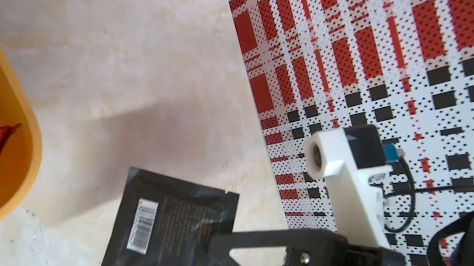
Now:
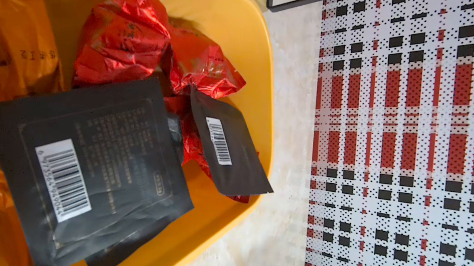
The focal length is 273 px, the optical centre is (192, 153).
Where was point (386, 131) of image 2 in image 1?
[335, 40]
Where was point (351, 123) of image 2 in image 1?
[294, 48]
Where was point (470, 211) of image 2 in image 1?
[471, 100]
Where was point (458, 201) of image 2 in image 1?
[451, 93]
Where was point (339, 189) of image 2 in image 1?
[306, 132]
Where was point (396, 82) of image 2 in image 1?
out of view
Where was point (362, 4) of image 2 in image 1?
out of view
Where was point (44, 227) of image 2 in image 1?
out of view
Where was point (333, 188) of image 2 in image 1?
[300, 133]
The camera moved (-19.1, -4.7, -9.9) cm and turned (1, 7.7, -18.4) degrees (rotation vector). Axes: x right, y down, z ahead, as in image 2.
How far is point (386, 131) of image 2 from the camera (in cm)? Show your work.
Same point in image 1: (335, 40)
Lens distortion: small, but non-square pixels can throw off triangulation
Depth ≈ 55.3 cm
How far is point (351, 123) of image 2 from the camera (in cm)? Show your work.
Same point in image 1: (294, 48)
Lens distortion: small, but non-square pixels can throw off triangulation
Depth ≈ 59.2 cm
